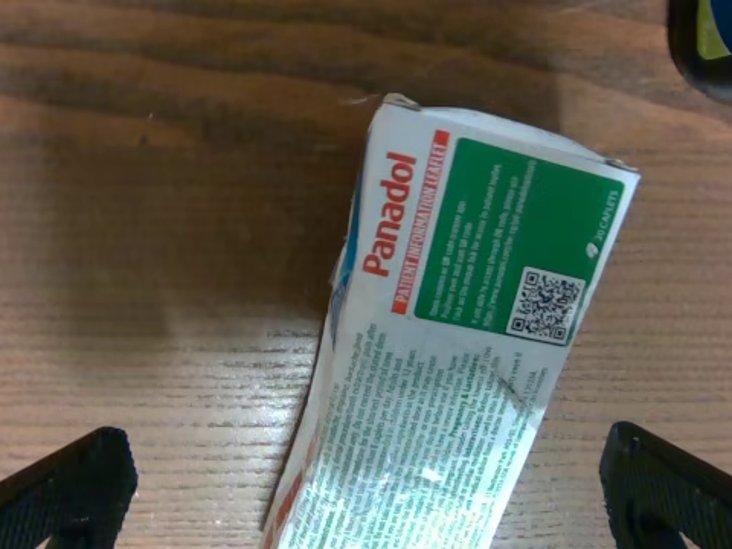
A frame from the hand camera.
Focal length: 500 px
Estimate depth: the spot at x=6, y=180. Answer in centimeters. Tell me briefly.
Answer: 11.4 cm, roughly.
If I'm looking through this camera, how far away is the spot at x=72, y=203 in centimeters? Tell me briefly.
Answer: Depth: 11.6 cm.
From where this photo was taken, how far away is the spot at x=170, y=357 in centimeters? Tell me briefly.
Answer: Estimated at 12.7 cm.
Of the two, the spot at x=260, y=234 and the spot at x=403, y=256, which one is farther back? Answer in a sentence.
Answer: The spot at x=260, y=234 is more distant.
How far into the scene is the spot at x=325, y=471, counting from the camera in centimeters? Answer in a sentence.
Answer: It's 10.3 cm away.
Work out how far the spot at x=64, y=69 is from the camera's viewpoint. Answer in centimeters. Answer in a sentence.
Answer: It's about 11.0 cm away.
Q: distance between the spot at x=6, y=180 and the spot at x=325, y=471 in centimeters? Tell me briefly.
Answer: About 10.0 cm apart.
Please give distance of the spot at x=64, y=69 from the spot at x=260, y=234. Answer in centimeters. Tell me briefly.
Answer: roughly 5.7 cm
